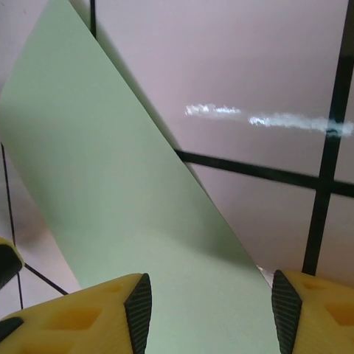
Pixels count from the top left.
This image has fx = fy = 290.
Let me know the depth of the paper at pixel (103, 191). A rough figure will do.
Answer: 14 cm.
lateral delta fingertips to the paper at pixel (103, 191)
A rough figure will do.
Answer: It's 5 cm to the left.
